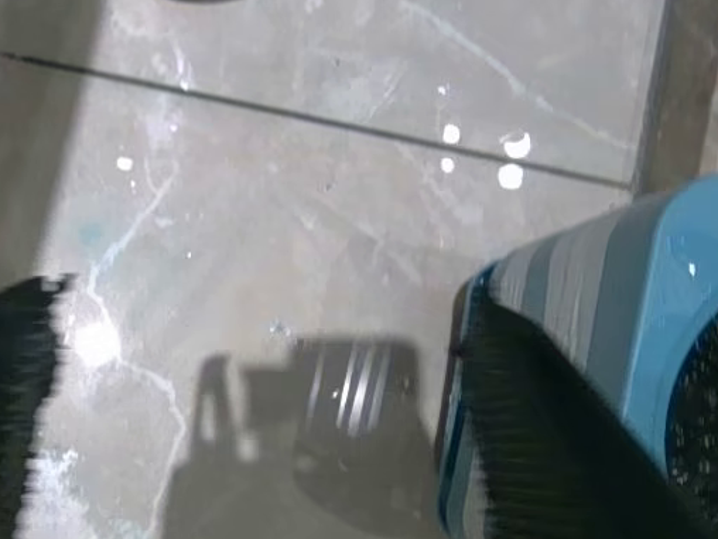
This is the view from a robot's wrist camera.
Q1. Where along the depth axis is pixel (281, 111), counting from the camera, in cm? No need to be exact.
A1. It's roughly 35 cm from the lens.

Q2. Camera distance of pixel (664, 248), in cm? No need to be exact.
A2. 21 cm from the camera.

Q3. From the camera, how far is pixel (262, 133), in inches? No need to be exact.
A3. I'd estimate 14 in.

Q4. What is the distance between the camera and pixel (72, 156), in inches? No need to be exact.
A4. Maybe 13 in.

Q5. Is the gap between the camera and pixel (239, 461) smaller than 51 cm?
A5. Yes

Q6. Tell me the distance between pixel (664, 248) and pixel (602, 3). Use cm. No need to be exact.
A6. Straight line: 20 cm.

